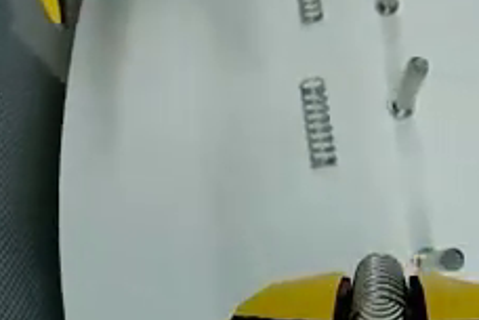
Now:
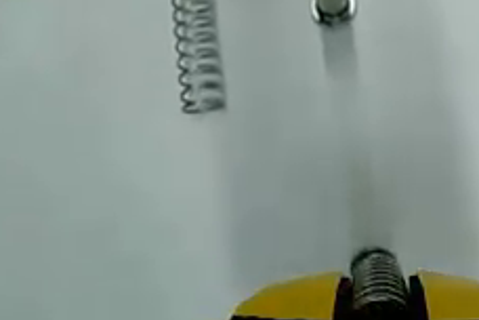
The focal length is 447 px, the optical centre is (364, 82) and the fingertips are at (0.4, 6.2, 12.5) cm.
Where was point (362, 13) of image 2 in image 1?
[418, 110]
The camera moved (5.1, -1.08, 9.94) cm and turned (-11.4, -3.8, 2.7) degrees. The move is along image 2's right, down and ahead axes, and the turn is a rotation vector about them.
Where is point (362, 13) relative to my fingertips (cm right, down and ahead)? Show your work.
Match in image 1: (418, 110)
Lens distortion: small
Without the rotation = (418, 110) rotated by (11.4, 3.8, -2.7) degrees = (448, 17)
Disparity in x = 448 - 362 = 86 px
Pixels from centre = 448 - 364 = 84 px
Depth = (focal length * move right - pixels from centre * move ahead) / disparity = (447 * 5.1 - 84 * 9.94) / 86 = (2279.7 - 834.96) / 86 = 1444.74 / 86 = 16.8 cm
Right of the camera = (x - centre x) * depth / focal length = (362 - 364) * 16.8 / 447 = -0.1 cm
Down from the camera = (y - centre y) * depth / focal length = (13 - 82) * 16.8 / 447 = -2.6 cm
Offset = (right, down, depth) - fingertips = (-0.1, -2.6, 16.8) - (0.4, 6.2, 12.5) = (-0.5, -8.8, 4.3) cm
Between the fingers? no
